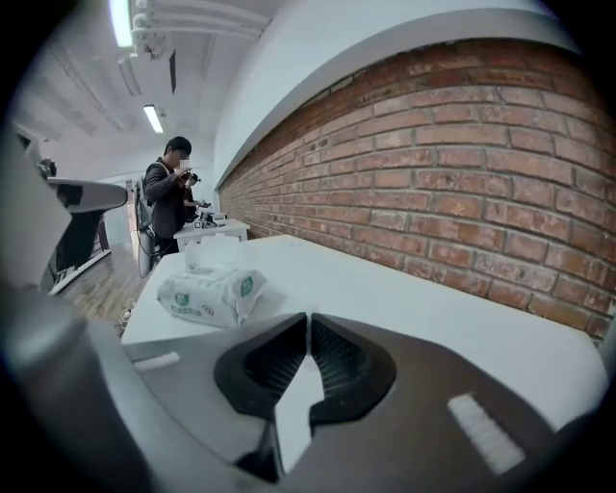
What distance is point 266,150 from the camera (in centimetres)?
90.5

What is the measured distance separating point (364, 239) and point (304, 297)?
28.3cm

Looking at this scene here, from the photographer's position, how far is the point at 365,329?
0.263 feet

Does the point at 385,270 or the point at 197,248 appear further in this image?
the point at 385,270

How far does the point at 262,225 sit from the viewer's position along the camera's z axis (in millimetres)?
1130

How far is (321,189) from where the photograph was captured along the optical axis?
0.561 metres

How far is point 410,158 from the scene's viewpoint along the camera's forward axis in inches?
11.68

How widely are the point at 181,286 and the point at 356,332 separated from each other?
0.232m

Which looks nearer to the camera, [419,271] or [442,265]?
[442,265]

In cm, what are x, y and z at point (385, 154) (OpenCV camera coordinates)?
(20.9, -25.1, 34.6)

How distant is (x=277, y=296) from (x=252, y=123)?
1017 mm

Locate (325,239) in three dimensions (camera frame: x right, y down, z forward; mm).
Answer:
(59, -17, 587)

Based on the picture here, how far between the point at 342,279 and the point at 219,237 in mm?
272

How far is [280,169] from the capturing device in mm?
786

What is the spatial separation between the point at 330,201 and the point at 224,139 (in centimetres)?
211.9

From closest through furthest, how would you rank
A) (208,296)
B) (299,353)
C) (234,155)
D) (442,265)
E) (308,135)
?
(299,353), (208,296), (442,265), (308,135), (234,155)

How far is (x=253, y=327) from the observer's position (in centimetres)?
8.1

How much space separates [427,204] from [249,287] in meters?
0.417

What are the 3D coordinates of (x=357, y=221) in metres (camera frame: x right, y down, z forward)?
(0.151, -0.071, 0.459)

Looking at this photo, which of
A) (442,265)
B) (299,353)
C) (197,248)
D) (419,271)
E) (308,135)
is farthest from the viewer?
(308,135)

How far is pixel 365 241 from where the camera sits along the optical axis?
1.466 feet

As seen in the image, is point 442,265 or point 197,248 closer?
point 197,248

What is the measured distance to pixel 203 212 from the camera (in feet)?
3.304
